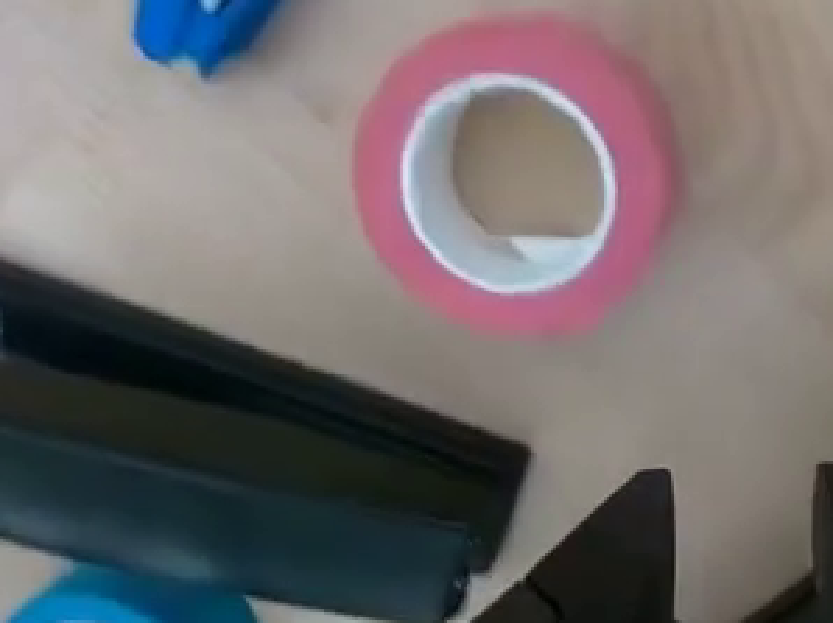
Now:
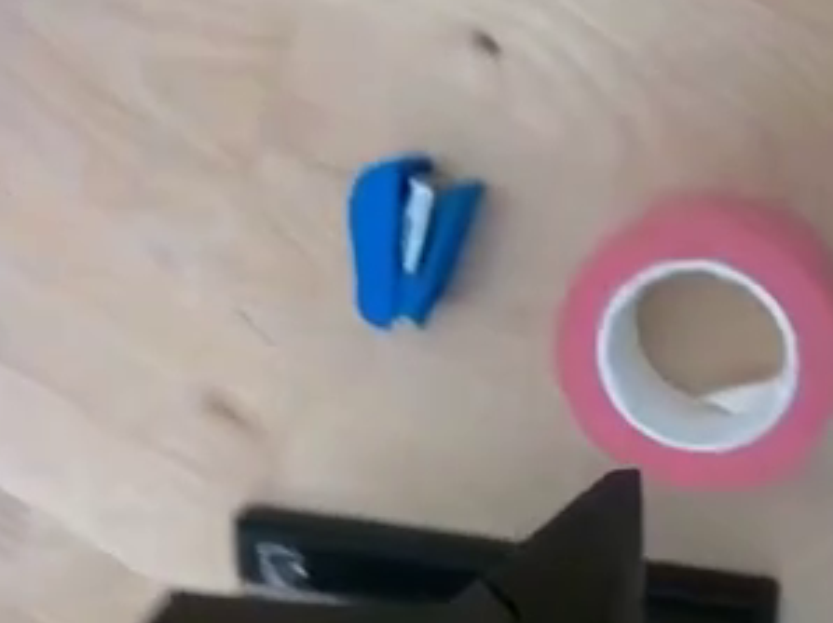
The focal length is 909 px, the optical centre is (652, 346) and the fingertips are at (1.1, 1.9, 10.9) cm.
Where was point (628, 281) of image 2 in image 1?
[457, 85]
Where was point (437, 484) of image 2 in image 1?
[184, 265]
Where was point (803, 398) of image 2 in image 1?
[606, 261]
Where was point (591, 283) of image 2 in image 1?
[415, 77]
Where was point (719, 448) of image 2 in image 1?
[506, 291]
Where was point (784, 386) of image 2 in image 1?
[591, 245]
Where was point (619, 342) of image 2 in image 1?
[429, 150]
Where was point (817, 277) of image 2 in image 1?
[656, 142]
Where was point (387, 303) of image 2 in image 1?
[170, 37]
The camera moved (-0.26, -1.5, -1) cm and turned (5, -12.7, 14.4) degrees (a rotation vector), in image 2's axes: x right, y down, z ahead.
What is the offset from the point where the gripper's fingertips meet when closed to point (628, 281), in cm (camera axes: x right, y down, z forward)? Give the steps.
Same point in image 1: (457, 85)
Lens distortion: small
Without the rotation = (457, 85) rotated by (-5, 12.7, -14.4) degrees = (615, 204)
Shift in y = 204 - 281 = -77 px
Pixels from centre = 204 - 346 = -142 px
Depth = (focal length · move down - pixels from centre · move ahead) / shift = (909 · (-1.5) - (-142) · (-1)) / (-77) = (-1363.5 - 142) / (-77) = -1505.5 / (-77) = 19.6 cm
Right of the camera = (x - centre x) · depth / focal length = (628 - 652) · 19.6 / 909 = -0.5 cm
Down from the camera = (y - centre y) · depth / focal length = (281 - 346) · 19.6 / 909 = -1.4 cm
Offset = (right, down, depth) - fingertips = (-0.5, -1.4, 19.6) - (1.1, 1.9, 10.9) = (-1.6, -3.3, 8.7) cm
Would closing now pinch that exact spot? no
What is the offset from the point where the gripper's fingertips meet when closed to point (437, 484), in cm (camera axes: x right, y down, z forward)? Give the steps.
Same point in image 1: (184, 265)
Lens distortion: small
Without the rotation = (184, 265) rotated by (-5, 12.7, -14.4) degrees = (419, 433)
Shift in y = 433 - 484 = -51 px
Pixels from centre = 433 - 346 = 87 px
Depth = (focal length · move down - pixels from centre · move ahead) / shift = (909 · (-1.5) - 87 · (-1)) / (-51) = (-1363.5 - (-87)) / (-51) = -1276.5 / (-51) = 25.0 cm
Right of the camera = (x - centre x) · depth / focal length = (437 - 652) · 25.0 / 909 = -5.9 cm
Down from the camera = (y - centre y) · depth / focal length = (484 - 346) · 25.0 / 909 = 3.8 cm
Offset = (right, down, depth) - fingertips = (-5.9, 3.8, 25.0) - (1.1, 1.9, 10.9) = (-7.0, 1.9, 14.1) cm
Would closing now pinch that exact spot? no
